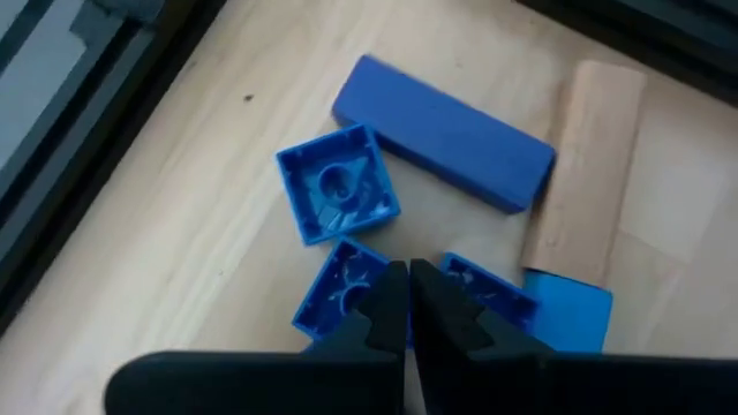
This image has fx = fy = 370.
[request] What distance separates pixel x=96, y=362 from the camera in centimeters?
[reply] 13.9 centimeters
[request] So how far away from us is pixel x=519, y=247 in this picture in centimeters?
[reply] 13.6 centimeters
[request] How far into the scene is pixel x=631, y=91, counting from the camera in centimeters?
[reply] 12.8 centimeters
